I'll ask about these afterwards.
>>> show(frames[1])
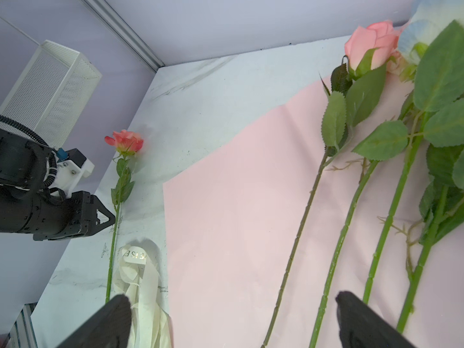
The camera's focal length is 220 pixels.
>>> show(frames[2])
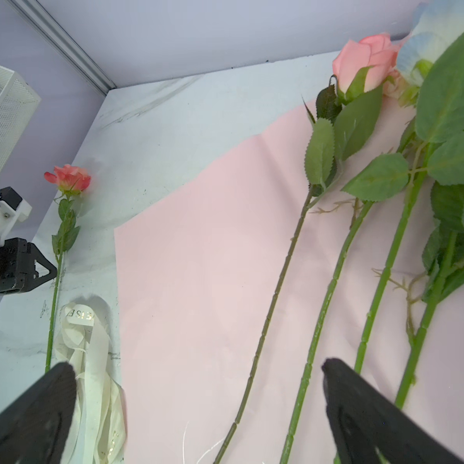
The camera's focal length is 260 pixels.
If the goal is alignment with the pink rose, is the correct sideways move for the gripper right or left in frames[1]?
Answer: right
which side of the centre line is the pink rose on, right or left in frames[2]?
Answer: right
